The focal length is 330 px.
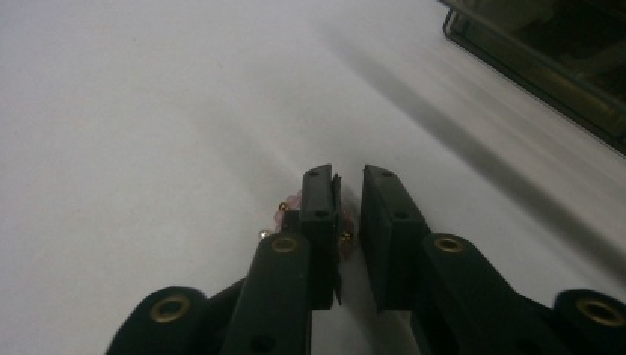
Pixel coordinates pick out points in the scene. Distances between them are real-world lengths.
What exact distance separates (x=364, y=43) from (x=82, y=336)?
6.01 inches

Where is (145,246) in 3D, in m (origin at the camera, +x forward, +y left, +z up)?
(0.109, 0.056, -0.023)

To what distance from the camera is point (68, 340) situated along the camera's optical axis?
9.7cm

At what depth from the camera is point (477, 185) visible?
11.8 centimetres

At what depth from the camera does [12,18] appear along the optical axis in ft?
0.53

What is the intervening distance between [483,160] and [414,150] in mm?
26

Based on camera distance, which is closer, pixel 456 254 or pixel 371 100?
pixel 456 254

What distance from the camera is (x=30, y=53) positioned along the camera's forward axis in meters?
0.15

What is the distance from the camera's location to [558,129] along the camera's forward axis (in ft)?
0.42

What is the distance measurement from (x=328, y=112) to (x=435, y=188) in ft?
0.17

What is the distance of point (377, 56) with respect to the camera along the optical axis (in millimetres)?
147

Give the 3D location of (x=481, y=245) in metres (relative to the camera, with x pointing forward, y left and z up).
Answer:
(0.108, -0.056, -0.023)

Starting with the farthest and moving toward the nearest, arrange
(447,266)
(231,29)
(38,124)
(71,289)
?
(231,29), (38,124), (71,289), (447,266)

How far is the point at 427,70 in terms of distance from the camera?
0.14 m

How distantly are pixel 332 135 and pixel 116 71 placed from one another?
0.10m

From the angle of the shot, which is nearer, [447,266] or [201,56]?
[447,266]

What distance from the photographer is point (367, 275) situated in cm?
10.1

